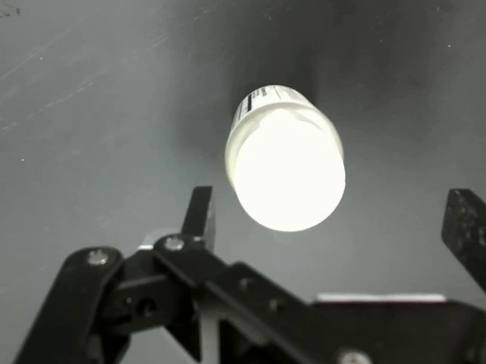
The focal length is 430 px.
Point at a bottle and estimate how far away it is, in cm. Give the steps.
Position in the image: (288, 174)
Opposite edges: (225, 164), (343, 152)
Apparent size = √((343 − 225)² + (164 − 152)²) = 119 px
Actual size ≈ 4.7 cm
Distance from the camera = focal length × actual size ÷ apparent size = 430 × 4.7 ÷ 119 = 17.0 cm
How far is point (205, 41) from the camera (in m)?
0.247
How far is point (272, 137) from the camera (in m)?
0.159
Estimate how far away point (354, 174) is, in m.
0.270
